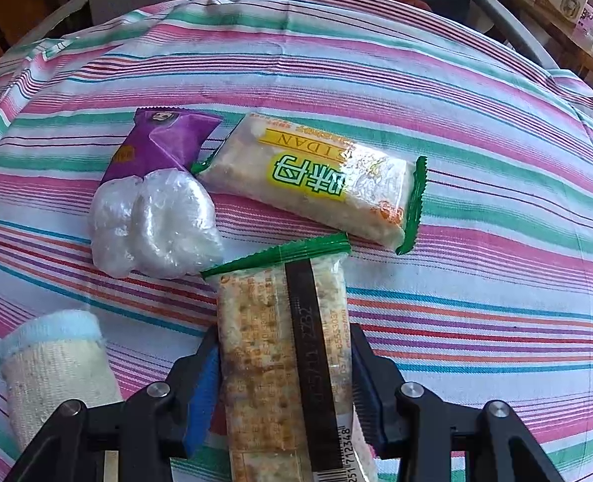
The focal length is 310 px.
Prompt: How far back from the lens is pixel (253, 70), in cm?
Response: Pixel (253, 70) sits about 20.1 centimeters away.

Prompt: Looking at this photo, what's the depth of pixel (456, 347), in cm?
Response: The depth is 11.7 centimeters.

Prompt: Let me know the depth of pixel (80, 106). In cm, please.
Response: Its depth is about 18.9 centimeters.

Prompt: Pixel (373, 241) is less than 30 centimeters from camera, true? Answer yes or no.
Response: yes

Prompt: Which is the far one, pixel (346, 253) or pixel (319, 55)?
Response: Pixel (319, 55).

